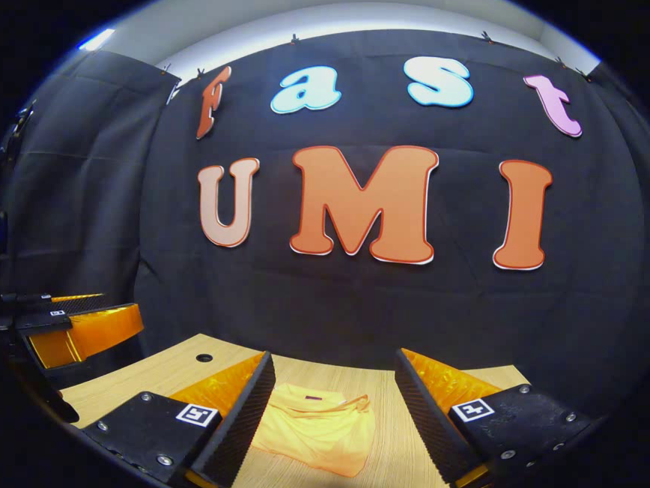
**Tell me how far it is between the wooden table at pixel x=162, y=374 and pixel x=367, y=406. A rough figure will do.**
0.53 metres

**how far away is the wooden table at pixel x=162, y=374 from the camera in this shot
A rough figure will do.**
0.43 metres

**In this picture, how far from the camera is pixel x=396, y=246? A rough figure will do.**
0.54 metres

**Work out how far pixel x=367, y=406 is from the camera's viewpoint. A rough figure will do.**
0.44 metres

**Can you tell me whether pixel x=186, y=220 or pixel x=484, y=94 is closer to the camera?**
Pixel x=484, y=94

**From the camera, how far is pixel x=146, y=147? A rough figure will do.**
0.68 metres

**what depth is pixel x=341, y=143 at
A rough figure will do.**
0.57 metres

**What's the length of the vector from pixel x=146, y=147 to pixel x=396, y=246? A rough figure will do.**
0.99 metres

